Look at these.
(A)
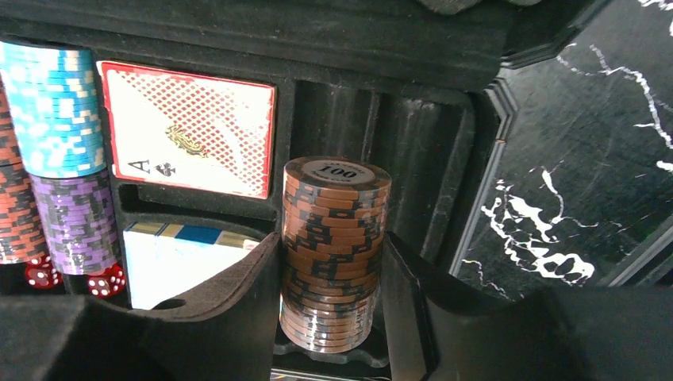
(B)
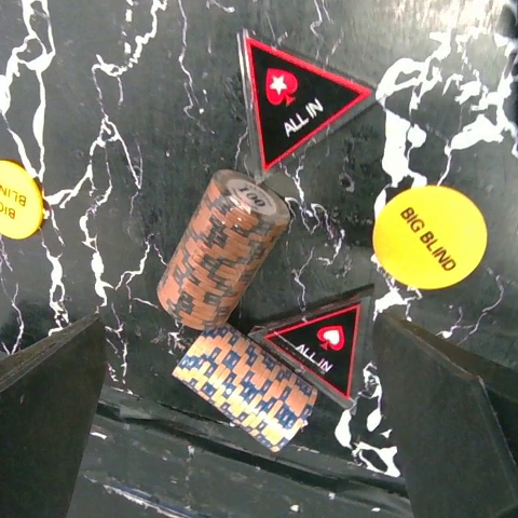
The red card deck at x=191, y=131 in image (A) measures 4 inches across.
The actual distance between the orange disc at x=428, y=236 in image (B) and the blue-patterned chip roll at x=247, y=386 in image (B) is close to 4 inches.
